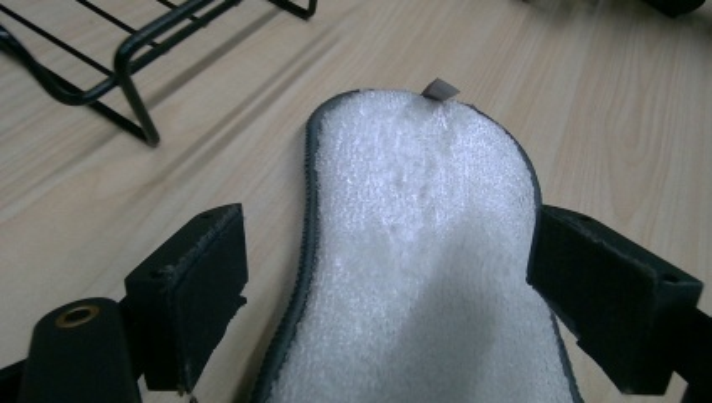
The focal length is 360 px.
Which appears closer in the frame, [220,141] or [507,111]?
[220,141]

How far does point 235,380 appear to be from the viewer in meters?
0.106

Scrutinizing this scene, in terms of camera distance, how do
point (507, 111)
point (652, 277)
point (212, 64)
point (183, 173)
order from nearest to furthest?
1. point (652, 277)
2. point (183, 173)
3. point (212, 64)
4. point (507, 111)

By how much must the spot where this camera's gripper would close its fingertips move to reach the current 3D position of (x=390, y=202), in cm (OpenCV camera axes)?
(0.3, -0.6, 2.4)

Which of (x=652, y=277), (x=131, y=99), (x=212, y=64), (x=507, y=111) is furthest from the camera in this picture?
(x=507, y=111)

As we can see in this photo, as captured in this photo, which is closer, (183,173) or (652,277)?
(652,277)

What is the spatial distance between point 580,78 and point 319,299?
0.671ft

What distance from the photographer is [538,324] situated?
11.0 centimetres

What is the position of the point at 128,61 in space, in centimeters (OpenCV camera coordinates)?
(-6.4, -4.0, 10.3)

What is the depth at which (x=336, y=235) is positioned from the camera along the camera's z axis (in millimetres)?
129

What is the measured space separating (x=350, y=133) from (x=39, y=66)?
12.6cm

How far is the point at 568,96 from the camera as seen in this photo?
0.203 m

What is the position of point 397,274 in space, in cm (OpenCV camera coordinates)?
(1.5, 2.5, 12.5)

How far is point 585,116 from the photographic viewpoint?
0.198 m

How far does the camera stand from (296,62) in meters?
0.175

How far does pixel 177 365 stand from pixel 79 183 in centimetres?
9.8

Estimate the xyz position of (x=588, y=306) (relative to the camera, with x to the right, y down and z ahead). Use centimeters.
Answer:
(4.8, 2.2, 7.3)

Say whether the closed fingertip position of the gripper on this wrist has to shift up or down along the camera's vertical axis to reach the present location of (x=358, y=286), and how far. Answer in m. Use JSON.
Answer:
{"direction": "down", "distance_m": 0.022}

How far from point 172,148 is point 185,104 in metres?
0.023

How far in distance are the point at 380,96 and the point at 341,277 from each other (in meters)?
0.088

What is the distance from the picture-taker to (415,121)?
6.32 inches

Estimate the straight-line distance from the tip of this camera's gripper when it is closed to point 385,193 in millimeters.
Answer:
26

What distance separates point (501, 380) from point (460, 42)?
0.180m

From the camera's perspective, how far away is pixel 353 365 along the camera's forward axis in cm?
10.8

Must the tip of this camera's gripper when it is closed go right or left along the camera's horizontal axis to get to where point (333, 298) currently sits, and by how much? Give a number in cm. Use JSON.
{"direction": "left", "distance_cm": 1.7}

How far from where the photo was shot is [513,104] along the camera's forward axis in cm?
19.1

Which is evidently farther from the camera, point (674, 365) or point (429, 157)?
point (429, 157)
